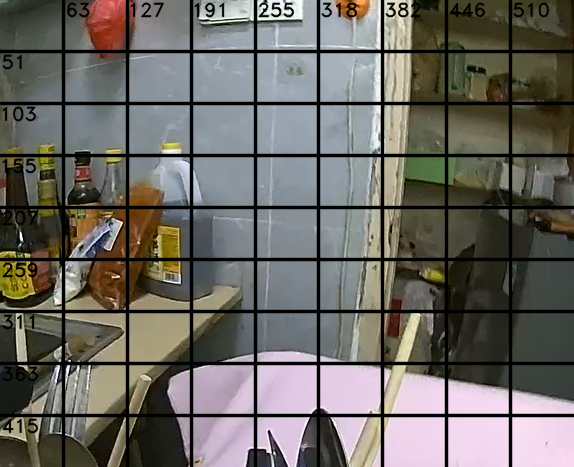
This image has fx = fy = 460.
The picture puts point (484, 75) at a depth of 180.0 centimetres.
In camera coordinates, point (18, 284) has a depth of 65.3 centimetres.
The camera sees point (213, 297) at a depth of 73.4 centimetres.
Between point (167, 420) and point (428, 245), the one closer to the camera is point (167, 420).
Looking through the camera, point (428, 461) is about 35.5 centimetres away.
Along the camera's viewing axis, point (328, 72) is 69.2 centimetres out.
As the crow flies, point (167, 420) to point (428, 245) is 164.8 centimetres.
